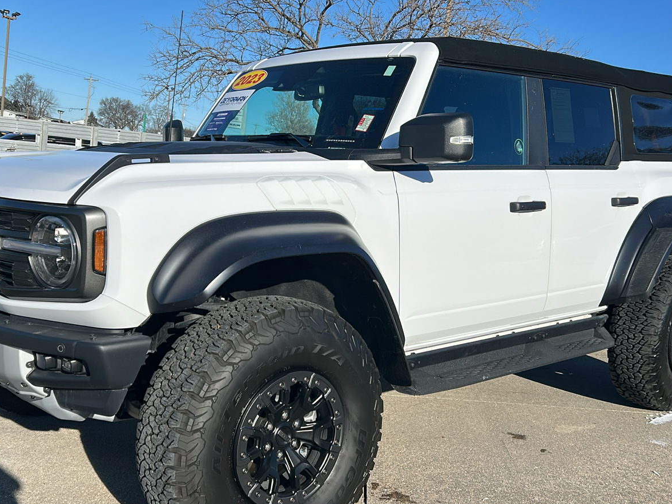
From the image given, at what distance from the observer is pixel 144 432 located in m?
2.45

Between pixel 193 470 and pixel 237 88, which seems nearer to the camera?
pixel 193 470

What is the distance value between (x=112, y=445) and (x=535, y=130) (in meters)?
2.85

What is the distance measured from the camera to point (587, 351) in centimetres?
407

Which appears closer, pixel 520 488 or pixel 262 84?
pixel 520 488

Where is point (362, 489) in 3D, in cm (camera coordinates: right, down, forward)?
(11, 99, 295)

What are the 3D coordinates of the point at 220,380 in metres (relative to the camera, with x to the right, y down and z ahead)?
(-0.40, 0.45, 2.45)

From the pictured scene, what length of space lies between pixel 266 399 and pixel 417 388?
2.86 ft

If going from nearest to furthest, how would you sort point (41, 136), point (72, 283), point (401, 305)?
point (72, 283) → point (401, 305) → point (41, 136)

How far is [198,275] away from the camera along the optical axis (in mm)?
2438

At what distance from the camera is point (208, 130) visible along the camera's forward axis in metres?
4.11

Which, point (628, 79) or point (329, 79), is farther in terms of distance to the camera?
point (628, 79)

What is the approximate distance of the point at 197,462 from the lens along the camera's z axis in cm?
240

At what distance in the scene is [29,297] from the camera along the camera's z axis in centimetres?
248

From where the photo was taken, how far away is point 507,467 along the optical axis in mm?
3685

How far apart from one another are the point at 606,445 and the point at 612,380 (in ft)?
2.21

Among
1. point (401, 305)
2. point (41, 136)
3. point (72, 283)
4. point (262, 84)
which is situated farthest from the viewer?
point (41, 136)

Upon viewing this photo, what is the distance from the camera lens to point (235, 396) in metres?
2.50

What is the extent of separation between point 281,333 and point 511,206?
156 centimetres

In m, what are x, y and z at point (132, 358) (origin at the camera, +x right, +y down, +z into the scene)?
(-0.69, 0.36, 2.38)

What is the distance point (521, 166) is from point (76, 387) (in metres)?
2.51

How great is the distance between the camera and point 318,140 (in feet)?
11.4

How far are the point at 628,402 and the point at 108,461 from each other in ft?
11.3
